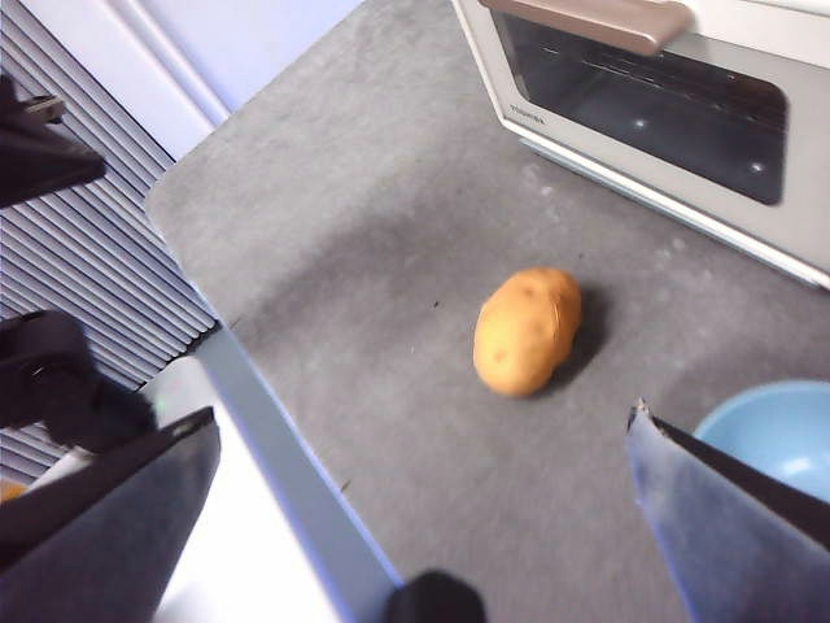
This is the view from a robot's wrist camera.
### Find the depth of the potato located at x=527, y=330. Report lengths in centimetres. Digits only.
37.9

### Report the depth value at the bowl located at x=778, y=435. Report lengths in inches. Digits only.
12.5

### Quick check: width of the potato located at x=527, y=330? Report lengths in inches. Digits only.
2.6

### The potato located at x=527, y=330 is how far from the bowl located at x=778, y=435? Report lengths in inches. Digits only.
5.9

